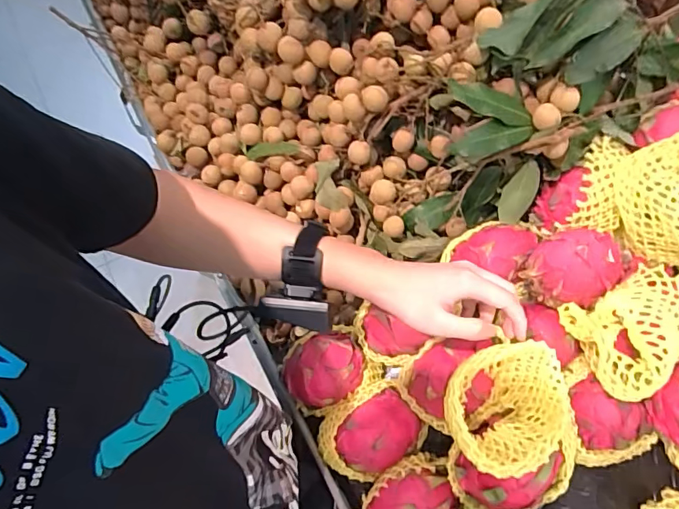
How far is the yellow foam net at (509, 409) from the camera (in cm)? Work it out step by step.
Edges: (511, 342), (511, 477)
Physical size ≈ 12.8 cm
Size in pixels = 477 − 342 = 135 px
Focal length ≈ 460 px
Depth = focal length × physical size / size in pixels = 460 × 12.8 / 135 = 43.6 cm
